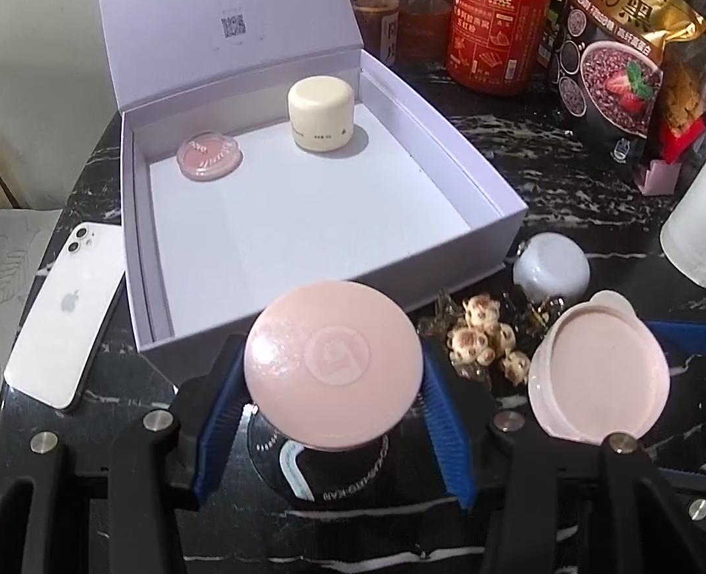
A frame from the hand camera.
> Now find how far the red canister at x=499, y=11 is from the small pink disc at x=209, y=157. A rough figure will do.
30 centimetres
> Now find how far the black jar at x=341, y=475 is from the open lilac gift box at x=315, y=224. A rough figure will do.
17 centimetres
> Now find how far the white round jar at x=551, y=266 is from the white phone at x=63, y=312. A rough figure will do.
32 centimetres
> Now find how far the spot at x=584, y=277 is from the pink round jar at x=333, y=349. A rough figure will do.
18 centimetres
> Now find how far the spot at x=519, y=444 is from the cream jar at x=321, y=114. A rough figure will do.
27 centimetres
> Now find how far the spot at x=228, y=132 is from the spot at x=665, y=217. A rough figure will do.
42 centimetres
